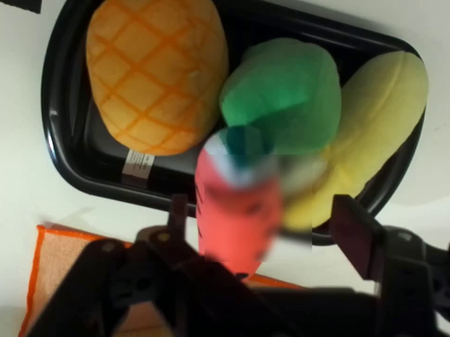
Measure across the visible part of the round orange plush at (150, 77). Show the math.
Real size ≈ 7.7 cm
Endpoints: (90, 77), (225, 77)
Size in pixels = 225 − 90 = 135 px
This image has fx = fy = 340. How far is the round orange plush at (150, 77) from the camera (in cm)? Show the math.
Distance from the camera = focal length × real size ÷ size in pixels = 340 × 7.7 ÷ 135 = 19.4 cm
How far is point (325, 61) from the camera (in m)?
0.181
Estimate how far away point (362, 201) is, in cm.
25.1
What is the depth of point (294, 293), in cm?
9.7
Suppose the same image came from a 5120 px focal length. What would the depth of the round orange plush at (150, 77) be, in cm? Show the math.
Distance from the camera = focal length × real size ÷ size in pixels = 5120 × 7.7 ÷ 135 = 292.0 cm
